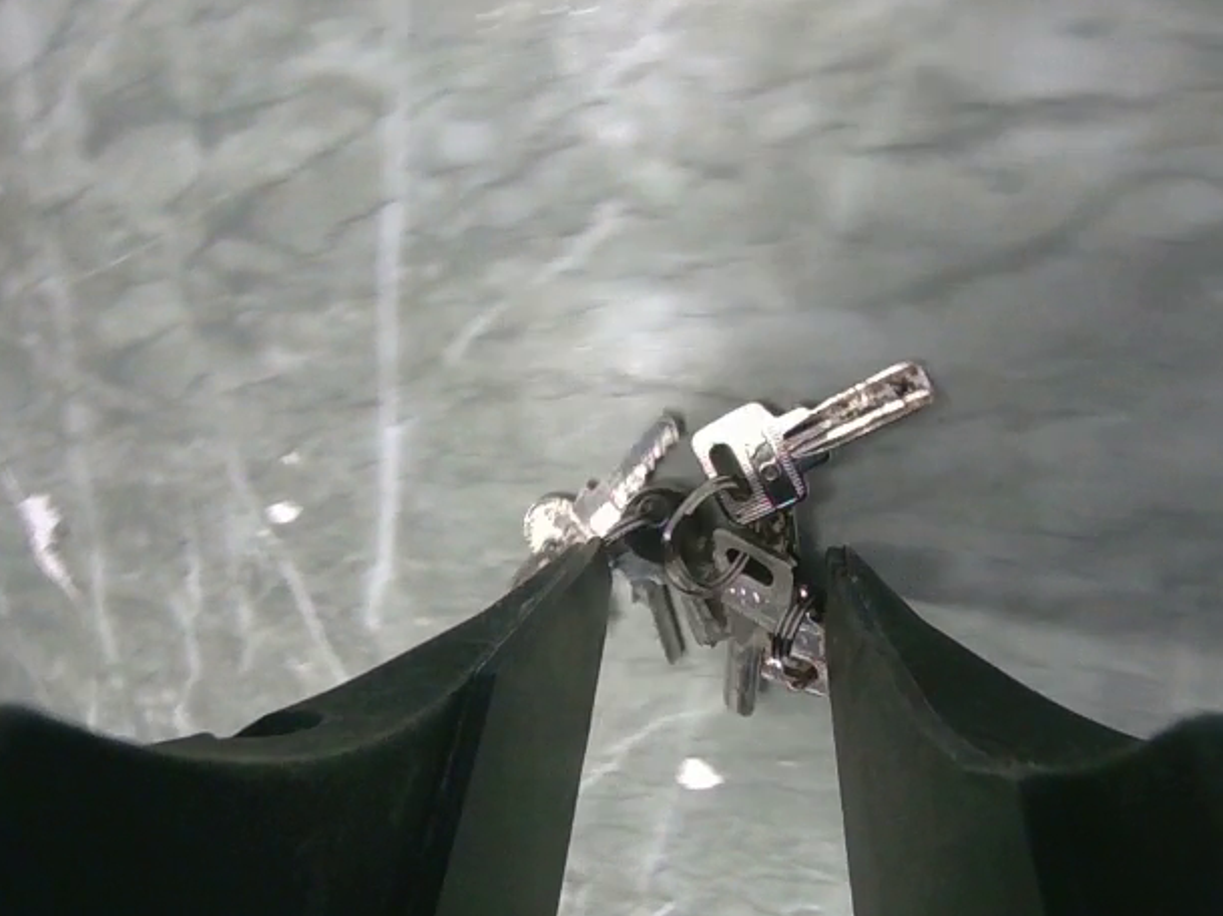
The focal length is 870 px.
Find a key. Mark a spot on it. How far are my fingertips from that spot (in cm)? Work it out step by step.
Where the fingertips would meet: pixel (710, 561), depth: about 14.9 cm
Key: pixel (756, 446), depth: about 14.4 cm
Ahead = object depth - fingertip depth = 14.4 - 14.9 = -0.5 cm
Right of the fingertips: about 0.8 cm
Down from the fingertips: about -2.0 cm
Total distance = sqrt(ahead^2 + right^2 + down^2) = sqrt((-0.5)^2 + 0.8^2 + (-2.0)^2) = 2.2 cm
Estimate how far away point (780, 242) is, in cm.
12.9
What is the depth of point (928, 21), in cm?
11.0
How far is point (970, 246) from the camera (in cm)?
12.1
